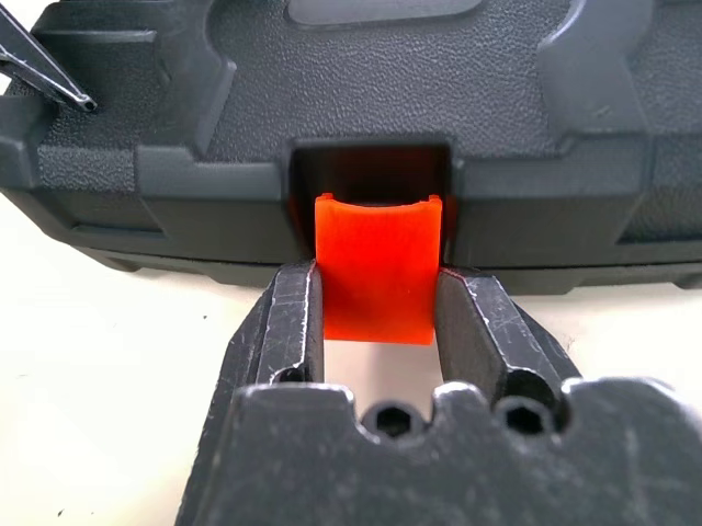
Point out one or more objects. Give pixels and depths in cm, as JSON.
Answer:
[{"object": "orange latch", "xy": [375, 269], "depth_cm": 10.0}]

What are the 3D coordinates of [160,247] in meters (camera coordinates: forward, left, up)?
(0.130, 0.055, 0.004)

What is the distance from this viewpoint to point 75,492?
0.125 metres

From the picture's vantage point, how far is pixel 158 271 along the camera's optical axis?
0.163 meters

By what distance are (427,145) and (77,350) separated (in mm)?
136

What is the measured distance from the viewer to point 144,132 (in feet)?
0.358

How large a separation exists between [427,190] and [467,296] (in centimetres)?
2.9

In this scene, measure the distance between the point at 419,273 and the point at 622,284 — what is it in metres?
0.068

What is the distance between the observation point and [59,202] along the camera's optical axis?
0.389 ft

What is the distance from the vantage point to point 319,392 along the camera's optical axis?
5.8 cm

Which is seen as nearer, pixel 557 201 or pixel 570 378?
pixel 570 378

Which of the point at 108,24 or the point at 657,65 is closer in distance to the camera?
the point at 657,65

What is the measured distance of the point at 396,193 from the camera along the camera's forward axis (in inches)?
3.90

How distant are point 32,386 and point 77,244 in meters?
0.051

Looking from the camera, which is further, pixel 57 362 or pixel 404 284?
pixel 57 362

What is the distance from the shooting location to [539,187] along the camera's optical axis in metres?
0.088

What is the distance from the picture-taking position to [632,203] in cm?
9.0

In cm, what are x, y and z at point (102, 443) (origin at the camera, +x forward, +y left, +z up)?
(13.2, 7.4, -5.6)
